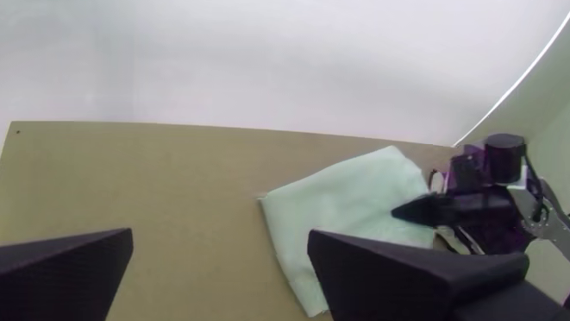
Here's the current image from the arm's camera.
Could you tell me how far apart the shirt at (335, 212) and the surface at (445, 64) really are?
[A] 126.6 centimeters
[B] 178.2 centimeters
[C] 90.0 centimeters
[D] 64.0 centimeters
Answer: [D]
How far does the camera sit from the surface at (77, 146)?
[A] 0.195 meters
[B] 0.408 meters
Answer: [B]
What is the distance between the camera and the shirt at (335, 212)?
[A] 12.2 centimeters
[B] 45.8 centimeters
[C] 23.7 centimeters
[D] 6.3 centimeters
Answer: [B]
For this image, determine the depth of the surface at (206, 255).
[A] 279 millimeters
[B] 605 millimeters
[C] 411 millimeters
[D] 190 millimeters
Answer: [C]
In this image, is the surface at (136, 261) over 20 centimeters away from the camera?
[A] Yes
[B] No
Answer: [A]
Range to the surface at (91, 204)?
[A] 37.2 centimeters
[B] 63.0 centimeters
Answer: [A]
